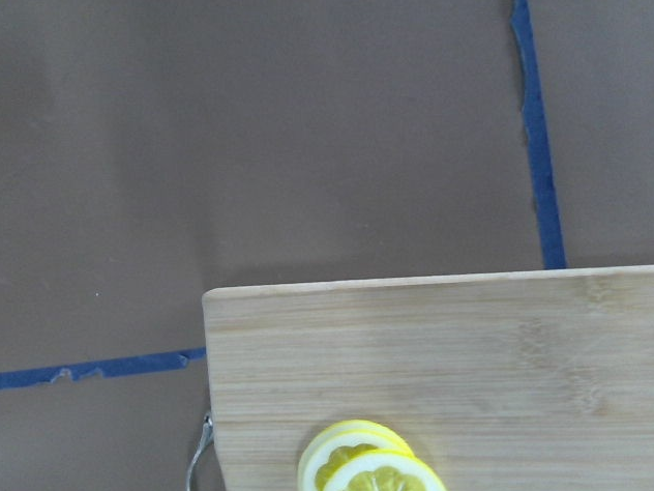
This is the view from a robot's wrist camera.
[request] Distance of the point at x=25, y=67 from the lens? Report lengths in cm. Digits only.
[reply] 26.3
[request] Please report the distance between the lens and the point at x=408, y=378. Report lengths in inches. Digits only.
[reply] 8.7
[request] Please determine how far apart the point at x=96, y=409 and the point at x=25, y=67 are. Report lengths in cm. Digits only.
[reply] 19.3
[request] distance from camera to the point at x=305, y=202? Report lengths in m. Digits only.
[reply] 0.244
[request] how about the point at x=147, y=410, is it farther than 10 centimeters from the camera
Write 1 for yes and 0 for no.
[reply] 1
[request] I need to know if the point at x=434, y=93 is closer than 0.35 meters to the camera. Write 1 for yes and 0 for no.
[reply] 1
